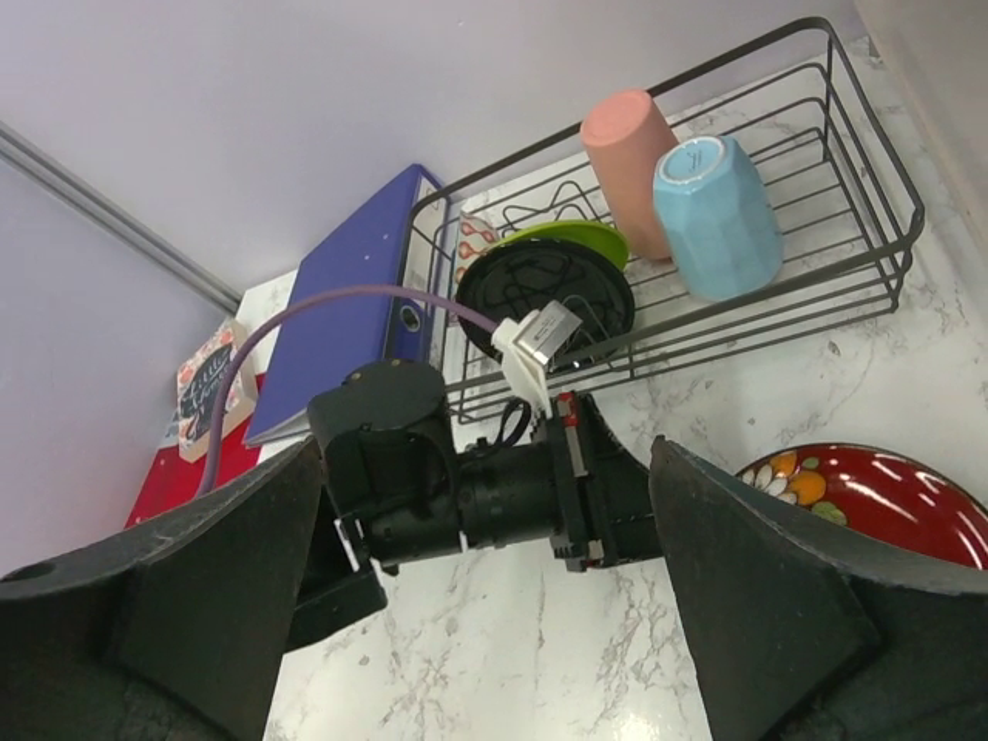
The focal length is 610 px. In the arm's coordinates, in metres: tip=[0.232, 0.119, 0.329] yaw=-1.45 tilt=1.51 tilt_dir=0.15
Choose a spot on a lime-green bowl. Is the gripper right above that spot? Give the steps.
Lime-green bowl: pixel (595, 235)
Spot straight below the gripper: (762, 666)
Error right in the image ≈ -0.027 m
Error up in the image ≈ 0.307 m
Image right, in the arm's axes = (cos(yaw), sin(yaw)) = (cos(-1.45), sin(-1.45)) = (0.121, -0.993)
Image up, in the arm's axes = (-sin(yaw), cos(yaw)) = (0.993, 0.121)
Move = error right × image right + error up × image up = -0.027 × (0.121, -0.993) + 0.307 × (0.993, 0.121) = (0.302, 0.064) m
New position = tip + move = (0.232, 0.119) + (0.302, 0.064) = (0.534, 0.183) m
Length of the move = √(0.302² + 0.064²) = 0.309 m
Lined up (within 0.02 m)? 0.309 ≥ 0.02, so no
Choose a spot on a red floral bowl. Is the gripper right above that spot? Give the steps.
Red floral bowl: pixel (876, 493)
Spot straight below the gripper: (762, 666)
Error right in the image ≈ 0.092 m
Error up in the image ≈ 0.070 m
Image right, in the arm's axes = (cos(yaw), sin(yaw)) = (cos(-1.45), sin(-1.45)) = (0.121, -0.993)
Image up, in the arm's axes = (-sin(yaw), cos(yaw)) = (0.993, 0.121)
Move = error right × image right + error up × image up = 0.092 × (0.121, -0.993) + 0.070 × (0.993, 0.121) = (0.081, -0.083) m
New position = tip + move = (0.232, 0.119) + (0.081, -0.083) = (0.313, 0.036) m
Length of the move = √(0.081² + (-0.083)²) = 0.116 m
Lined up (within 0.02 m)? 0.116 ≥ 0.02, so no
